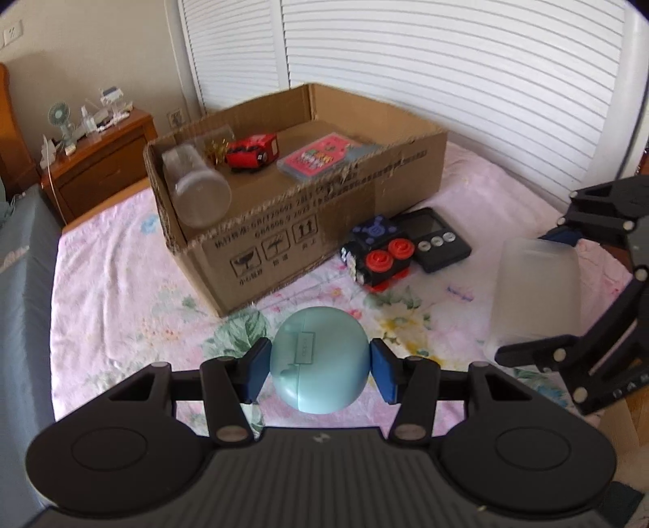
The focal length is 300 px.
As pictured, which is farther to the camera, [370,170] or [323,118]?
[323,118]

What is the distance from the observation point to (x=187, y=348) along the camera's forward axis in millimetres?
210

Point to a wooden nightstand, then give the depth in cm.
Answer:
[97, 154], 77.4 cm

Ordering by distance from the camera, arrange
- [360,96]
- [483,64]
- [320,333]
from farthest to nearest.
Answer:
[483,64]
[360,96]
[320,333]

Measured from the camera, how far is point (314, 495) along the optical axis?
42mm

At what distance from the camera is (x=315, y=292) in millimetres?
235

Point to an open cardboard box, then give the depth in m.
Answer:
(325, 227), 0.227 m

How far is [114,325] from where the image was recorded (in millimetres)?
225

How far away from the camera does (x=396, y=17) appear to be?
0.401m

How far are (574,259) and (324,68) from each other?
687 mm

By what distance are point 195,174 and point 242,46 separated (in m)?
0.884

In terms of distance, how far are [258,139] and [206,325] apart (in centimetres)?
22.4

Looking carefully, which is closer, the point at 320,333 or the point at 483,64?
the point at 320,333

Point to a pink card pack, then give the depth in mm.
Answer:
(321, 156), 309 mm

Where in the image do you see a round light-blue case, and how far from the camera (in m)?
[321, 360], 0.135 m

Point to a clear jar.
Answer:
[195,190]

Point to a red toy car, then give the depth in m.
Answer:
(254, 152), 0.312 m

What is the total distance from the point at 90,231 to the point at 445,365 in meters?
0.437

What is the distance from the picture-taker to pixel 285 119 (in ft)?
1.317

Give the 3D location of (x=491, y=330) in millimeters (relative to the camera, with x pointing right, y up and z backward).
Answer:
(100, -34, -156)

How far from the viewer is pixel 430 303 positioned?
22.2cm

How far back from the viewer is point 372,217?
0.254 meters

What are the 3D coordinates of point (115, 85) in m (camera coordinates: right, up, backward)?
(-0.928, 0.847, -0.929)
